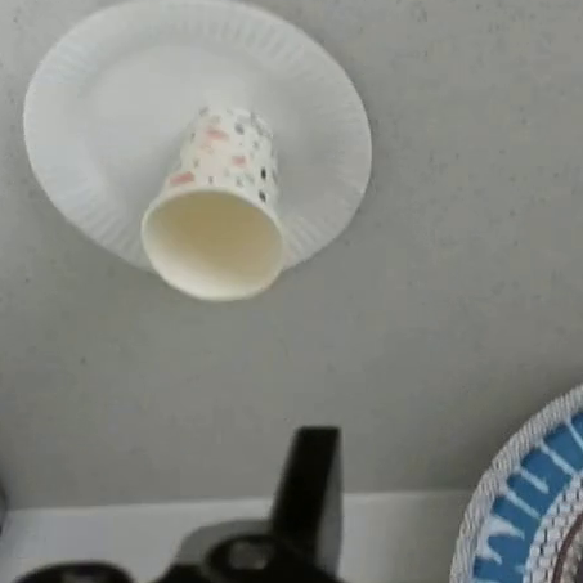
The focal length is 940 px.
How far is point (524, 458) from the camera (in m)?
0.804
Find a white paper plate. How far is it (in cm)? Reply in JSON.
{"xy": [169, 54], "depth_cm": 58.8}
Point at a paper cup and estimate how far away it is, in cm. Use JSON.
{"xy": [215, 241], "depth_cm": 56.6}
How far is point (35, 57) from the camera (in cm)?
59.2
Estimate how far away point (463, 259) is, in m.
0.712
